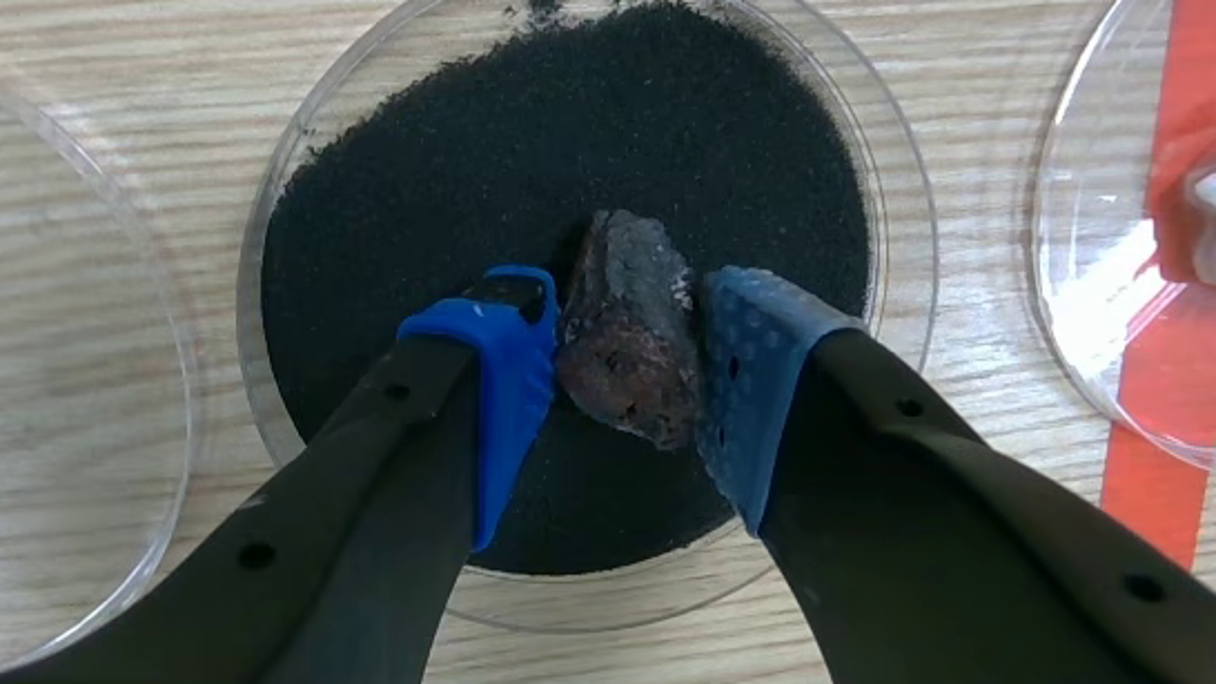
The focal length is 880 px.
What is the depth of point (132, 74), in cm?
11.0
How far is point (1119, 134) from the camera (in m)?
0.13
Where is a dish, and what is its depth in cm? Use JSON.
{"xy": [275, 194], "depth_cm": 11.6}
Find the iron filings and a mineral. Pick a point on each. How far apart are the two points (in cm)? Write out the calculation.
Iron filings: pixel (475, 172), depth: about 11.9 cm
Mineral: pixel (633, 346), depth: about 13.9 cm
Gap across the image: about 3.4 cm
Depth gap = 13.9 - 11.9 = 2.0 cm
Distance = sqrt(gap across the image^2 + depth gap^2) = sqrt(3.4^2 + 2.0^2) = 3.9 cm
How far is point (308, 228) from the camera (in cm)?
11.7
